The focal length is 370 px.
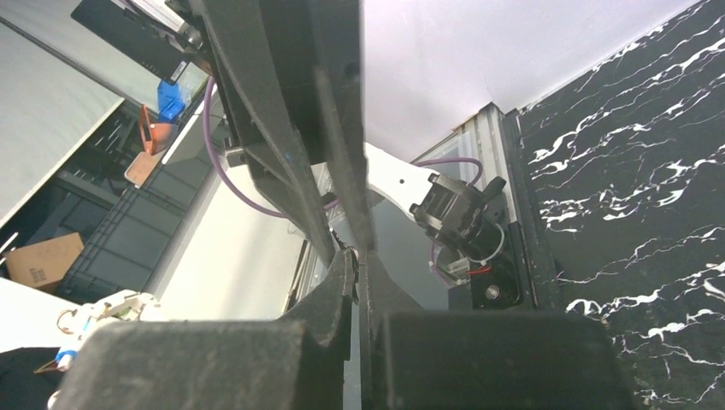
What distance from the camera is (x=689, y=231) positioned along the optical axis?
0.36m

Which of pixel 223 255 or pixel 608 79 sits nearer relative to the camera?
pixel 608 79

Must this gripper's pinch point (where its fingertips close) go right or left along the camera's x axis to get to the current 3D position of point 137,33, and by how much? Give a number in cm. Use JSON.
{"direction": "left", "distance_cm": 43.8}

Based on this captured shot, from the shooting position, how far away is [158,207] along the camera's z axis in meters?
2.16

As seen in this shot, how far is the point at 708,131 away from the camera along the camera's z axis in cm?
39.7

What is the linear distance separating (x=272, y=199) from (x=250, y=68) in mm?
69

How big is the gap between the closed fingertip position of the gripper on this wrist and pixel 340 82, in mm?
73

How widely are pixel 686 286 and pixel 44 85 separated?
122.93 inches

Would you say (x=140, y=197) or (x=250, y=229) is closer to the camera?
(x=140, y=197)

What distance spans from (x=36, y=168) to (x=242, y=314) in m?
1.44

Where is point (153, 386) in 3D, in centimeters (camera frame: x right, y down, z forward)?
(-1.7, 1.5, 3.0)

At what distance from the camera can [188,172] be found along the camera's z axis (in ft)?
7.80

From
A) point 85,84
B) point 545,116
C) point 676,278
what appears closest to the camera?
point 676,278

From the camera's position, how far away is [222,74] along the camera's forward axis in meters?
0.17

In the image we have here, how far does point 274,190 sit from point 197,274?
222.4 centimetres

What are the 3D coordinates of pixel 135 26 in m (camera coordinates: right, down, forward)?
(-0.443, -0.356, 0.713)

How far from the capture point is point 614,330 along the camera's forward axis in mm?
367

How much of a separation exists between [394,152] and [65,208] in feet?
7.31

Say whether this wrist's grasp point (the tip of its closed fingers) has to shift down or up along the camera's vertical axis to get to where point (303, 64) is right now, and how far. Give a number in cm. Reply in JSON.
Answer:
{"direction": "up", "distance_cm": 7.8}

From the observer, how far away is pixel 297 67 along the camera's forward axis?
155 mm

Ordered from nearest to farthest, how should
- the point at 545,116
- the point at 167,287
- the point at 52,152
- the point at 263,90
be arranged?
1. the point at 263,90
2. the point at 545,116
3. the point at 167,287
4. the point at 52,152

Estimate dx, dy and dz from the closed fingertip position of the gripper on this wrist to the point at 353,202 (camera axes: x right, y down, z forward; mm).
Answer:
(4, -20, 7)

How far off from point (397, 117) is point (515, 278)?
42.3 centimetres

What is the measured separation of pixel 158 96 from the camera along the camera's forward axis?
268.9 cm

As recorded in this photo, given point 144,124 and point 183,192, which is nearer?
point 183,192

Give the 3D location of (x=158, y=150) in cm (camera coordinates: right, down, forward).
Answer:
(-130.3, -37.0, 234.7)

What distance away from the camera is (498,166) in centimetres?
62.5
